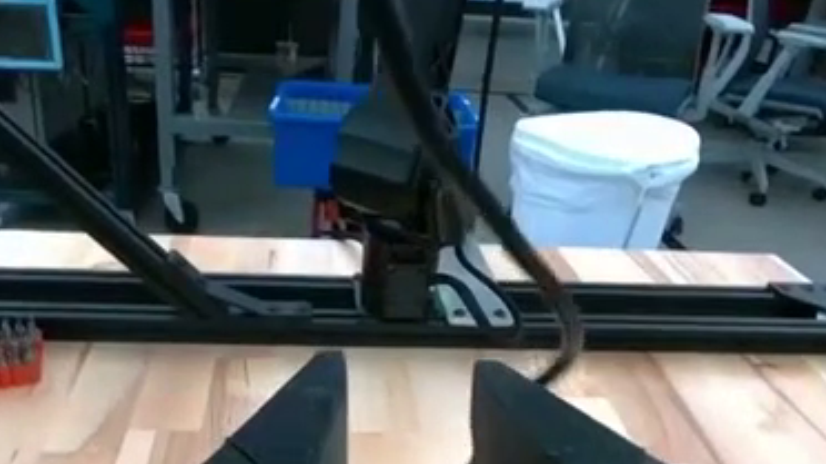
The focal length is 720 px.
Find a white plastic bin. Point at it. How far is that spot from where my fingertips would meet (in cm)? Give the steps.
Where the fingertips would meet: pixel (415, 385), depth ≈ 10.9 cm
White plastic bin: pixel (600, 163), depth ≈ 154.3 cm
Forward = object depth - fingertip depth = 154.3 - 10.9 = 143.4 cm
Right of the fingertips ≈ 53.9 cm
Down from the fingertips ≈ -23.5 cm
Total distance = √(forward² + right² + down²) = √(143.4² + 53.9² + (-23.5)²) = 155.0 cm
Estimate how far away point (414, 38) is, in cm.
43.8
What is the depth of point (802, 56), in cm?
326.3
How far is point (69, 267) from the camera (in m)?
0.593
